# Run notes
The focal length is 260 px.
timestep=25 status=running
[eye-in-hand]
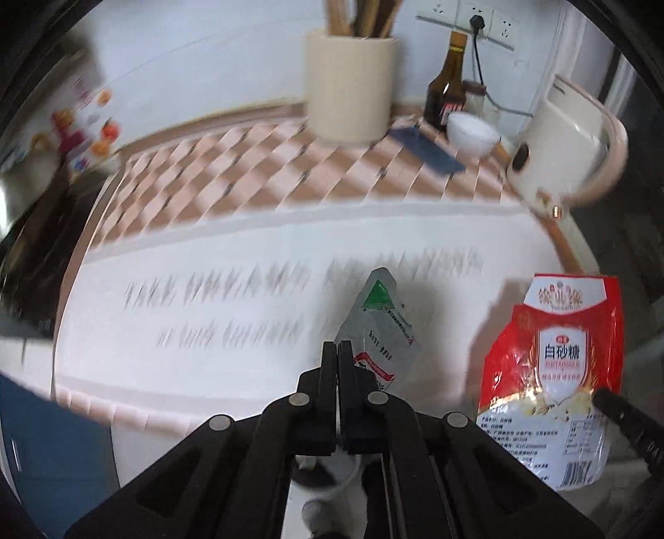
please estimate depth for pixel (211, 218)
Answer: approx. 34.6cm
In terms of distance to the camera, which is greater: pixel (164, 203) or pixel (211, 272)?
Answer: pixel (164, 203)
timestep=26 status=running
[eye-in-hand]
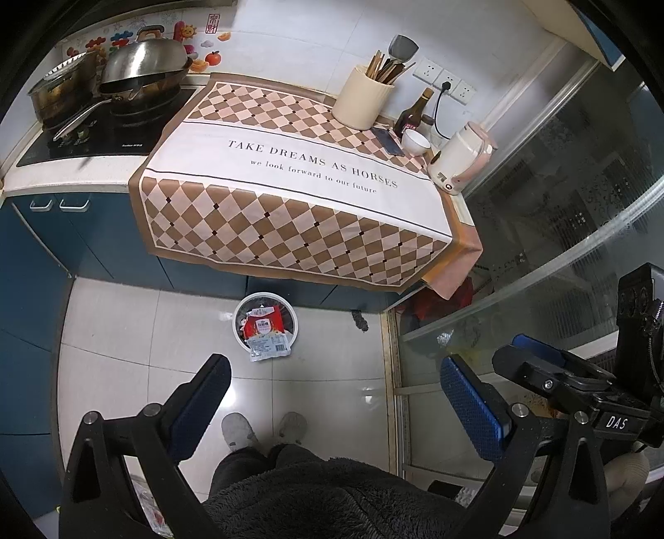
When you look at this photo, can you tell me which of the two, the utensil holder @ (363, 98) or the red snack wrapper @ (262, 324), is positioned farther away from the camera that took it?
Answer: the red snack wrapper
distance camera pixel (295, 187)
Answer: approx. 54.3cm
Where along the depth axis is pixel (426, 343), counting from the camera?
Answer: approx. 113.5cm
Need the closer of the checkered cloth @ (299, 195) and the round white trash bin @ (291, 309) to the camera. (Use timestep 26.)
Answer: the checkered cloth
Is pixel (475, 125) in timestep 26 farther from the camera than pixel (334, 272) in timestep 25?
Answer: yes
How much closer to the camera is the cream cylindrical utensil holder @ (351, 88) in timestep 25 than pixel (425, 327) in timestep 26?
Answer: 84.5cm
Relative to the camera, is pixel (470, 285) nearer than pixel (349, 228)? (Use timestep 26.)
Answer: no
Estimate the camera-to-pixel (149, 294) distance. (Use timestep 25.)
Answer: approx. 28.5cm
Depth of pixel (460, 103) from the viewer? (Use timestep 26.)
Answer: approx. 74.1cm
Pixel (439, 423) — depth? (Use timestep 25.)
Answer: approx. 7.1cm
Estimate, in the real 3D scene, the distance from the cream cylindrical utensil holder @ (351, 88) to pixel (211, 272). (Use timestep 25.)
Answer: approx. 35.0cm
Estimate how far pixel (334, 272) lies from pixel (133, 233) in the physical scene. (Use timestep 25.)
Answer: approx. 36.6cm
